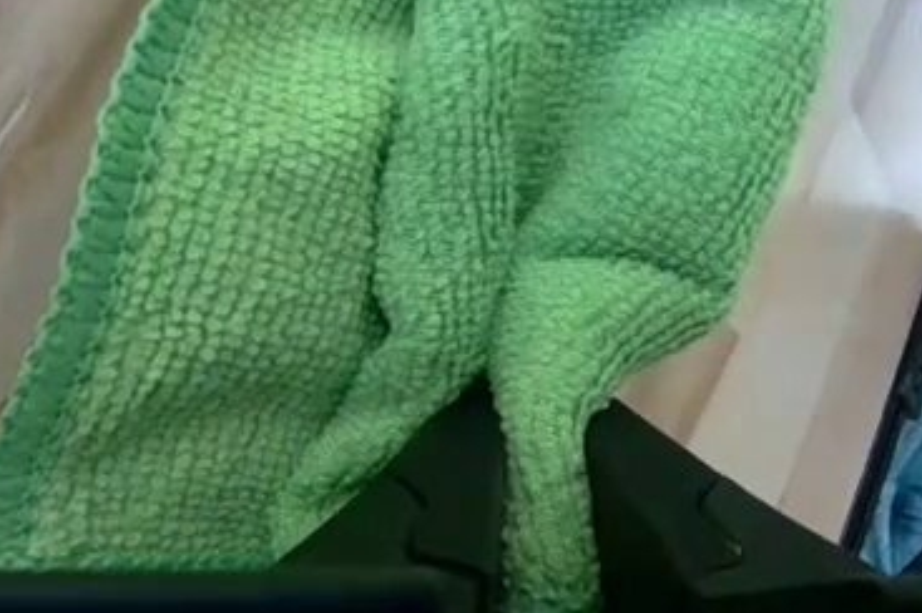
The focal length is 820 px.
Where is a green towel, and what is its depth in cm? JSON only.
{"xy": [468, 76], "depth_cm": 9.9}
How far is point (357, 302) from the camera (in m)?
0.105
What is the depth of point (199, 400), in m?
0.096
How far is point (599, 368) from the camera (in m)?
0.093
